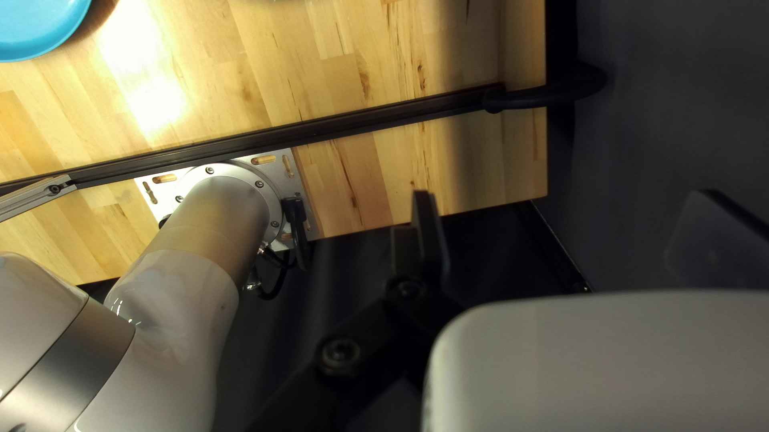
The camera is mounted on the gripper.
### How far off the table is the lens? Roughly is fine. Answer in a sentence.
The camera is at 18 in.

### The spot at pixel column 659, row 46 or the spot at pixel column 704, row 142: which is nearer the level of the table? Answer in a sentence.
The spot at pixel column 659, row 46 is lower.

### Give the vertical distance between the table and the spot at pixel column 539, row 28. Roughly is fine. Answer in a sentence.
It's 0 in up.

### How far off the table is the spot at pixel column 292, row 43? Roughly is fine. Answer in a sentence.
It's 0 in up.

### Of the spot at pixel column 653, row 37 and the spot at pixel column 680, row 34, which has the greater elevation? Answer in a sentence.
It's the spot at pixel column 680, row 34.

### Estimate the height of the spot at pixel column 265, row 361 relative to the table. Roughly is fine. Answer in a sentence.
Its height is 2 in.

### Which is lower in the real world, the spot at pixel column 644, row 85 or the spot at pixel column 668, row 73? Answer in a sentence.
It's the spot at pixel column 644, row 85.

